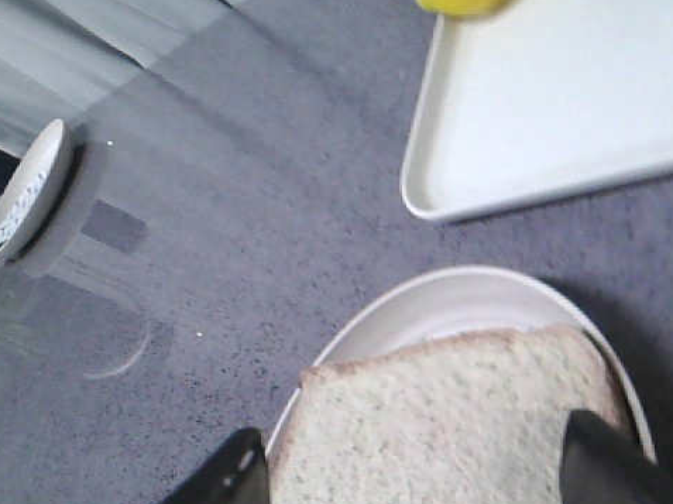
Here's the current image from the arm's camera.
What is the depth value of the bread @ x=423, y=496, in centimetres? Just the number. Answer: 20.2
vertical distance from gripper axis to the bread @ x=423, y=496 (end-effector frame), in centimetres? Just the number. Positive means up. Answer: -5.8
